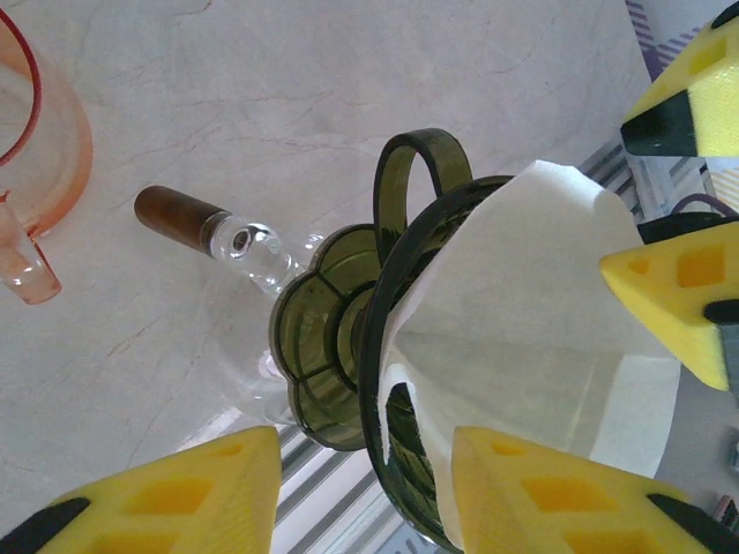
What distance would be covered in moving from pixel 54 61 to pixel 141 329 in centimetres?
14.4

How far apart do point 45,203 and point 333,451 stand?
0.222 m

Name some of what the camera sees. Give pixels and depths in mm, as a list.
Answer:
- white coffee filter (520,312): 117 mm
- green dripper (329,346): 179 mm

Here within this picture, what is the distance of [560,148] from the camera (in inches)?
16.97

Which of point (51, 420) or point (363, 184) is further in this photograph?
point (363, 184)

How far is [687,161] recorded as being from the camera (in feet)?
1.807

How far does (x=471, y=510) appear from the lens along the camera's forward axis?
0.258 ft

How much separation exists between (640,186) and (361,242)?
438 mm

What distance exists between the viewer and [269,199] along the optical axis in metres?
0.285

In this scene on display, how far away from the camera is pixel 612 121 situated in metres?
0.476

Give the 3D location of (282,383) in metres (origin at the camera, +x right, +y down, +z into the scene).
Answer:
(-0.051, 0.067, 0.286)

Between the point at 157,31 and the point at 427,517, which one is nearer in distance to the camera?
the point at 427,517

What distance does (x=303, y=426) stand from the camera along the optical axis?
6.80 inches

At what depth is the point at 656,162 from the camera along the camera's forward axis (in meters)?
0.503

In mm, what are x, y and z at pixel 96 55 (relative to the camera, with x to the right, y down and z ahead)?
(-142, -118, 238)

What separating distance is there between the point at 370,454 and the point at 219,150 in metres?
0.221

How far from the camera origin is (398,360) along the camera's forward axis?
104 mm

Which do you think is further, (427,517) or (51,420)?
(51,420)
